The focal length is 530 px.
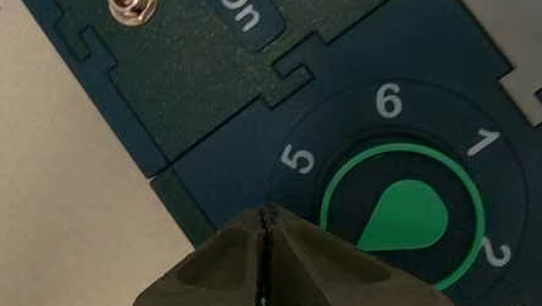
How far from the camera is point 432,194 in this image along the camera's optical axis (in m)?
0.13

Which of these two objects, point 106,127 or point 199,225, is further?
point 106,127

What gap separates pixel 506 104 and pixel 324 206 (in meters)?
0.06

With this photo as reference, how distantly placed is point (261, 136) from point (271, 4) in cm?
4.0

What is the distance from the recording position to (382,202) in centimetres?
13.2

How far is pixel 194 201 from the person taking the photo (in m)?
0.17

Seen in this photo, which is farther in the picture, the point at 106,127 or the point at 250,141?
the point at 106,127

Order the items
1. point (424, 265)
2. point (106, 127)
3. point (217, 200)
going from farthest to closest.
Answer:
1. point (106, 127)
2. point (217, 200)
3. point (424, 265)

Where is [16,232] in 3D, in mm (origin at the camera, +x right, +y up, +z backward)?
(-140, -44, -280)

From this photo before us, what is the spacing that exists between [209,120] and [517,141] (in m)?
0.09

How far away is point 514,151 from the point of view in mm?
153

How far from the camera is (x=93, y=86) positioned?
0.17 metres

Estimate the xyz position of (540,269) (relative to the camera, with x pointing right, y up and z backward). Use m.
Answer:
(0.076, -0.033, -0.156)

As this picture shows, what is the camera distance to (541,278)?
0.511 feet

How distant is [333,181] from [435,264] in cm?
3.6

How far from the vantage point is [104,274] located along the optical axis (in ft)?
0.90

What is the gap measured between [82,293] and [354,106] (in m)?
0.20

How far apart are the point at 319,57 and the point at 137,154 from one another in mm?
67

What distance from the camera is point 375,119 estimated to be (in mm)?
157

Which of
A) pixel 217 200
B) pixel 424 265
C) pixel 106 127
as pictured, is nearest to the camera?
pixel 424 265

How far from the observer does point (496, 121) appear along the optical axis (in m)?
0.15

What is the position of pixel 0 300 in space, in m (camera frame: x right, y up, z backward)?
(-0.153, -0.084, -0.288)
